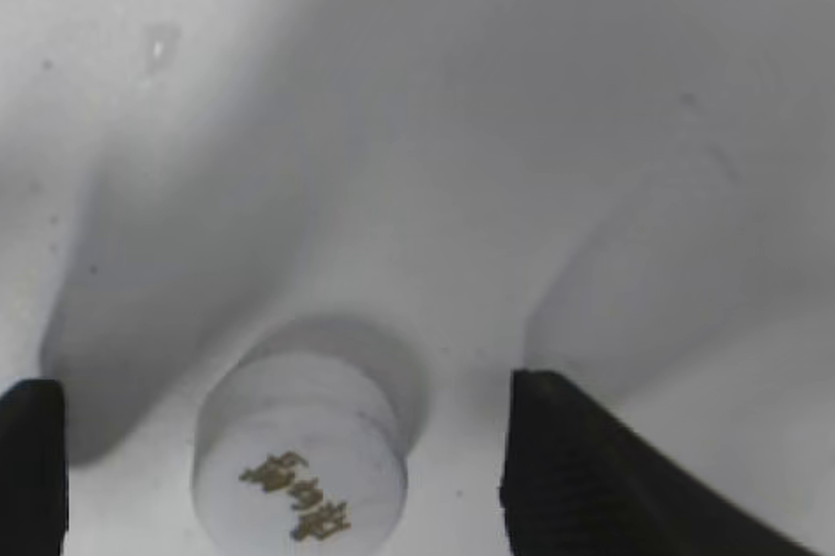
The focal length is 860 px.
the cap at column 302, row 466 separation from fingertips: 0.015 m
